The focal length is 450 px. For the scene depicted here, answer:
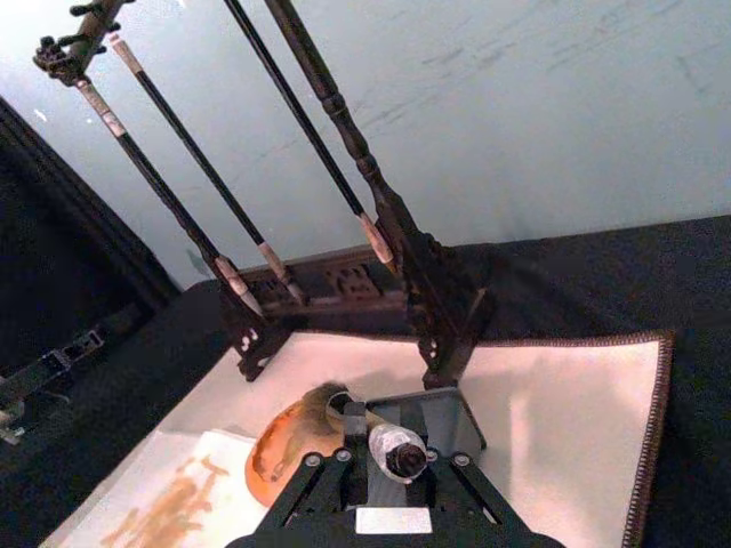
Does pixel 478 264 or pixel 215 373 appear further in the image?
pixel 215 373

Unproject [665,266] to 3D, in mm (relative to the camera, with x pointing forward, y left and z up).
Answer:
(310, -210, 6)

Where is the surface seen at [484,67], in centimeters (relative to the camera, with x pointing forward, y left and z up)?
(36.3, -9.9, 16.8)

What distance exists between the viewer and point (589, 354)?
28.5 cm

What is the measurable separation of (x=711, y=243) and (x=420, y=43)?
0.268 meters

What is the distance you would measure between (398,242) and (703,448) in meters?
0.197

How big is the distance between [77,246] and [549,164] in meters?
1.044

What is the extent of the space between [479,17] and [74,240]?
40.34 inches

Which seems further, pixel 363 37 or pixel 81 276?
pixel 81 276

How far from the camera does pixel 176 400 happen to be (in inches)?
22.41

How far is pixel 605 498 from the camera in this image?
0.214 metres

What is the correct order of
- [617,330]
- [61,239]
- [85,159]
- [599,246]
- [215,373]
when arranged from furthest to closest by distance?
[61,239] → [85,159] → [215,373] → [599,246] → [617,330]

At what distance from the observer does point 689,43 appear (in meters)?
0.283

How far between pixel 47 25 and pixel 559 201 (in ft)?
2.589

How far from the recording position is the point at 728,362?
0.773 ft

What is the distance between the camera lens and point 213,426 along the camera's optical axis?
1.541 ft

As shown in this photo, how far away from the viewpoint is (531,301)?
35.8 centimetres

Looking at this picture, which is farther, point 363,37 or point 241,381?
point 241,381

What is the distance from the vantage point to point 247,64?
507 millimetres

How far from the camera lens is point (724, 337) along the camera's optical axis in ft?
0.811

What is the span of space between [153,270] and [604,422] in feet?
3.527

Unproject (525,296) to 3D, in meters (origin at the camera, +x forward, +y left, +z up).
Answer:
(0.366, -0.133, -0.018)

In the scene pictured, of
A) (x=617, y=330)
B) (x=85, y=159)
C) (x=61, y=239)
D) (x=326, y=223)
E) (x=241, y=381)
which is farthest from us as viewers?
(x=61, y=239)
